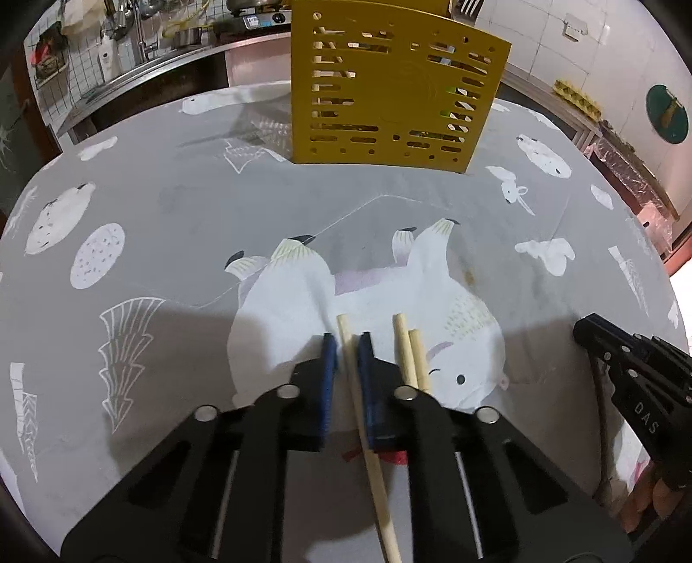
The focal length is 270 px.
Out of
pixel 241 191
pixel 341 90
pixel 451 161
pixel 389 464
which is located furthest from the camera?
pixel 451 161

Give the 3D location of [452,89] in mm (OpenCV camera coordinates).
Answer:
(76, -132, 145)

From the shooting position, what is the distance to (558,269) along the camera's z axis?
6.40 inches

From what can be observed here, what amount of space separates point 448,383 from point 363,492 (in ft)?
0.217

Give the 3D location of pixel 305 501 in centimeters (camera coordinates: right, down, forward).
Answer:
(-1.7, 9.7, 8.4)

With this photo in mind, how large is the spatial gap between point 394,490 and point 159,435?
11.3 centimetres

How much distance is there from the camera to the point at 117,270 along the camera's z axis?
0.131 m

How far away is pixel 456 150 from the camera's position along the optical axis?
0.193 meters

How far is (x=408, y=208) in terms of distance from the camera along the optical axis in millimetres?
175

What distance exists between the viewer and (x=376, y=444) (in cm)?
6.7

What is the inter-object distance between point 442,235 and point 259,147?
0.537ft

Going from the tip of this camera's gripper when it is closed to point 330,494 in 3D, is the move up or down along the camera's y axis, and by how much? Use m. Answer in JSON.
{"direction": "down", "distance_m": 0.060}

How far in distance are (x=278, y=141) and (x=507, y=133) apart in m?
0.295

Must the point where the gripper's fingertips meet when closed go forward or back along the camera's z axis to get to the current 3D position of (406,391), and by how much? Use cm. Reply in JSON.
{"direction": "back", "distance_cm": 5.0}

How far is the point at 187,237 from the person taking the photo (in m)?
0.149

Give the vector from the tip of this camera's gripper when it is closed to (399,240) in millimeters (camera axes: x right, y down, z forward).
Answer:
(33, -56, 29)

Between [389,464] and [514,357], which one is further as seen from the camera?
[514,357]

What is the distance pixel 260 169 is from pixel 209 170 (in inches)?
1.74

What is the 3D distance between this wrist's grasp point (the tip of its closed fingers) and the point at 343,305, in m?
0.020

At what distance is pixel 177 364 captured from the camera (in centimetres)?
11.0

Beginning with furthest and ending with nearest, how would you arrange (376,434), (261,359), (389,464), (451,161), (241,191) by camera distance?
(451,161) → (241,191) → (261,359) → (389,464) → (376,434)

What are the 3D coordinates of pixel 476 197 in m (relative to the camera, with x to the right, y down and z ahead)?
(0.105, -0.063, 0.191)

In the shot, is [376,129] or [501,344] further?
[376,129]

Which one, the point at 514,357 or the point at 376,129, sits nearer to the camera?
the point at 514,357

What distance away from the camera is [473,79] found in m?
0.136

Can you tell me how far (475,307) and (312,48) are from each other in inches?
7.24

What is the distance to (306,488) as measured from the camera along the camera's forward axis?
8.7 cm
